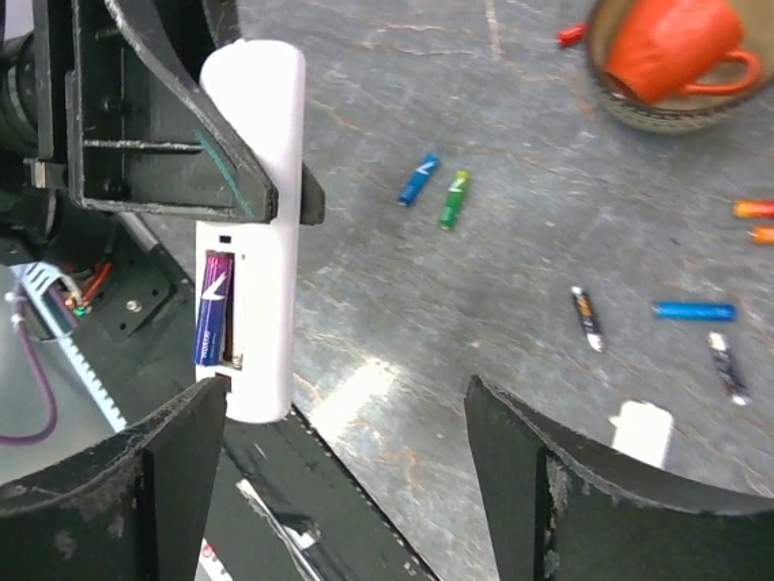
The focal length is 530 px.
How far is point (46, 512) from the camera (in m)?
0.065
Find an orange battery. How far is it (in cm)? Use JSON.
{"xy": [751, 208], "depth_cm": 31.8}
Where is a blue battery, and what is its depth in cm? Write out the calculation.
Location: (427, 166)
Edge pixels: (402, 205), (433, 156)
Size in the image = √((433 - 402)² + (205 - 156)²) = 58 px
Actual size ≈ 4.3 cm
Distance from the camera = focal length · actual size / size in the image = 530 · 4.3 / 58 = 39.3 cm
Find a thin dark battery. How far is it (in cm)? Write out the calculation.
Location: (724, 358)
Edge pixels: (713, 333), (742, 405)
Size in the image = √((742 - 713)² + (405 - 333)²) = 78 px
Actual size ≈ 4.4 cm
Distance from the camera = focal length · actual size / size in the image = 530 · 4.4 / 78 = 29.9 cm
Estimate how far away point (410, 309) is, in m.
0.382
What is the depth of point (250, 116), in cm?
18.3
